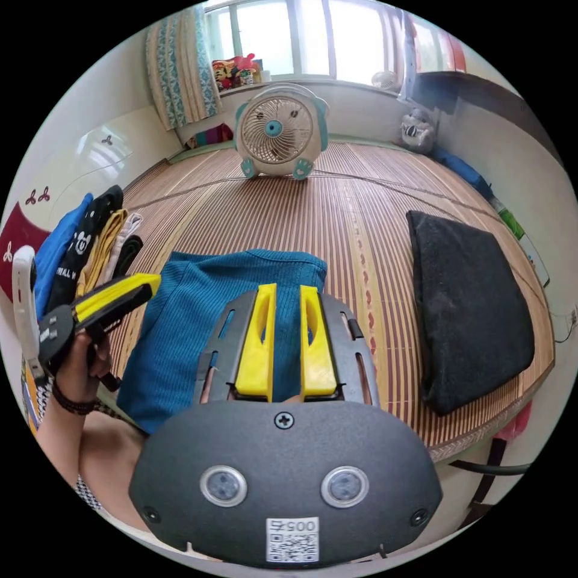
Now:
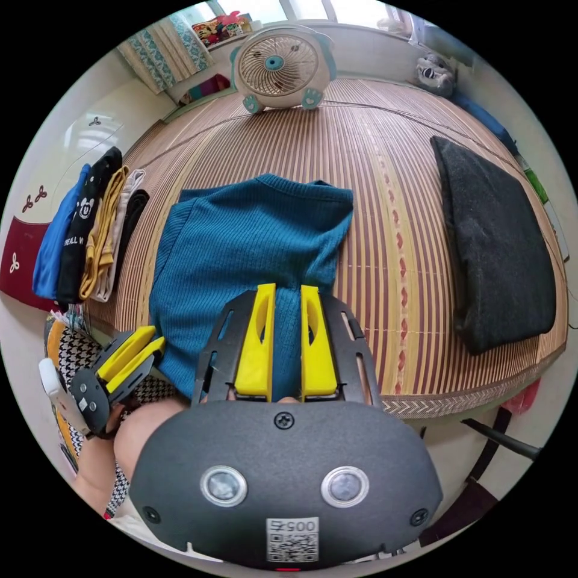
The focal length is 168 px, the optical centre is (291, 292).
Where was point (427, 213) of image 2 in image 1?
[399, 291]
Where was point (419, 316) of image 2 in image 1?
[387, 389]
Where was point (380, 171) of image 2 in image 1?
[357, 251]
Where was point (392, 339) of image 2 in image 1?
hidden
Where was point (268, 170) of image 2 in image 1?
[256, 244]
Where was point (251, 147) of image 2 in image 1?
[243, 216]
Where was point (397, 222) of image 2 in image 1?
[369, 303]
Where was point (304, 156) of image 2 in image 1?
[290, 233]
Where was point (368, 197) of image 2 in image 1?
[344, 277]
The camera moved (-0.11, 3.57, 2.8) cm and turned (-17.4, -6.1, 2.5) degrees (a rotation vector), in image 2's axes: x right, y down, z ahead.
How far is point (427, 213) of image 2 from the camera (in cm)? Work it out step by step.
In image 1: (399, 291)
Lens distortion: too large to triangulate
Estimated depth ≈ 18.6 cm
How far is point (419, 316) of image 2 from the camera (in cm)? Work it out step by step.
In image 1: (387, 389)
Lens distortion: too large to triangulate
Estimated depth ≈ 16.8 cm
